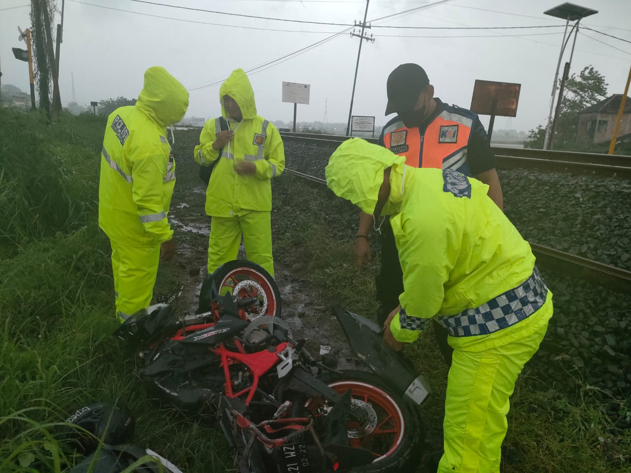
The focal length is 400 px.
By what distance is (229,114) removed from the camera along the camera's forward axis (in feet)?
12.6

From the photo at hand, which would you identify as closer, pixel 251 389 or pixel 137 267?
pixel 251 389

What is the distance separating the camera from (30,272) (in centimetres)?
390

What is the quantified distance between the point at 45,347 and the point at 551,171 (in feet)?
24.6

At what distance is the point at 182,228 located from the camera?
285 inches

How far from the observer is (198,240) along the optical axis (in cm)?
662

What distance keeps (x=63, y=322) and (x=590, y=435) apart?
3.99 metres

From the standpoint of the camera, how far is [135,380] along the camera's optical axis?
109 inches

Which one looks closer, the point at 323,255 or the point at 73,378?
the point at 73,378

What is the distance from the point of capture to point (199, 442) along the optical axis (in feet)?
7.86

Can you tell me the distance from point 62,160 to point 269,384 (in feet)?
21.2

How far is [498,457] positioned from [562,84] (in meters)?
21.1

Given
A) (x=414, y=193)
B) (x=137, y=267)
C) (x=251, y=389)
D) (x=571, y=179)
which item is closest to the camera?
(x=414, y=193)

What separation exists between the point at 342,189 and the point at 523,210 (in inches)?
188

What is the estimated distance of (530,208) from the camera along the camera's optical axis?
18.5 feet

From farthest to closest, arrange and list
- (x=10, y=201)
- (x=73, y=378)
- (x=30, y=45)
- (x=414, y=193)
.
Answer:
(x=30, y=45) → (x=10, y=201) → (x=73, y=378) → (x=414, y=193)

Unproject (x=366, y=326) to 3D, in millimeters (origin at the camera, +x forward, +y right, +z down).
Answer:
(2588, 326, 578)

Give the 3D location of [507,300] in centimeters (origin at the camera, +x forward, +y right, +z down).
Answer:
(176, 84, 28)

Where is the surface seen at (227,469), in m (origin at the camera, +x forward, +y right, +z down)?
(2.27, -0.50, 1.32)

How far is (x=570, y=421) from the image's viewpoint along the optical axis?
103 inches

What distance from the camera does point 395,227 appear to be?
172 cm

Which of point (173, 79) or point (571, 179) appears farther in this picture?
point (571, 179)

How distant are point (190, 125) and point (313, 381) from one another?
148 ft
